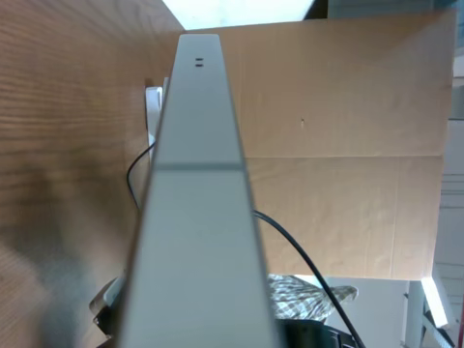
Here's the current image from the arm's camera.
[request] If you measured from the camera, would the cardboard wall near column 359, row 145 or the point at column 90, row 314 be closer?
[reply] Should be the point at column 90, row 314.
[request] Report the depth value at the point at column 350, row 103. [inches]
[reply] It's 38.5 in away.
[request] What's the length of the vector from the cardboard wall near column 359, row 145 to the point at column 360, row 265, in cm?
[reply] Roughly 39.9 cm in a straight line.
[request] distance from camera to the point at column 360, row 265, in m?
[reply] The depth is 1.073 m.
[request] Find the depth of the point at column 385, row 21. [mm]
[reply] Around 932 mm.
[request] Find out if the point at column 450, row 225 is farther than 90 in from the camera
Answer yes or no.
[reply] Yes
